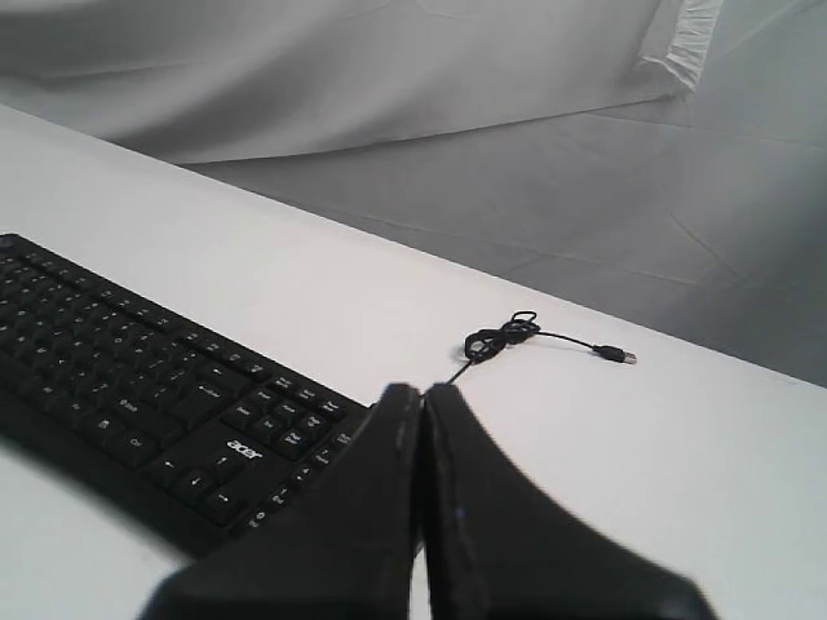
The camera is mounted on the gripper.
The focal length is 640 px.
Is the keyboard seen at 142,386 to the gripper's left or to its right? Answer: Left.
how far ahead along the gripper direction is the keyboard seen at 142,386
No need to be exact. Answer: Approx. 234 mm.
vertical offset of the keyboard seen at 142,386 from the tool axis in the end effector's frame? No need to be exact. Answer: Down: 116 mm.
